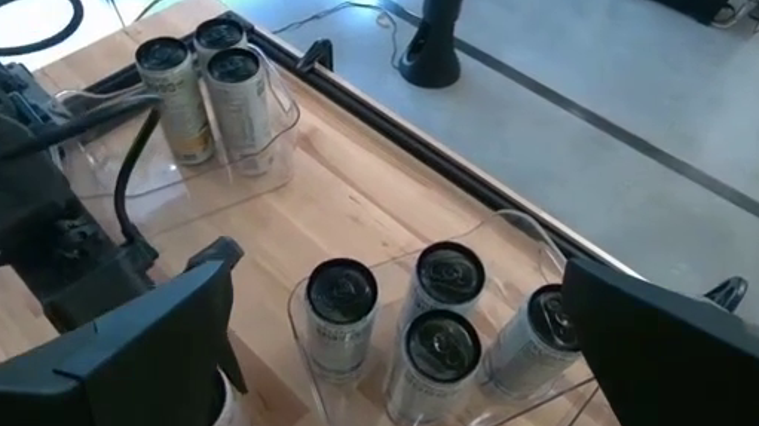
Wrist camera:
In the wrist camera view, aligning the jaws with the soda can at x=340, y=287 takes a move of 23mm left and 135mm down.
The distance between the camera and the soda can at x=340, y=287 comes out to 361mm.
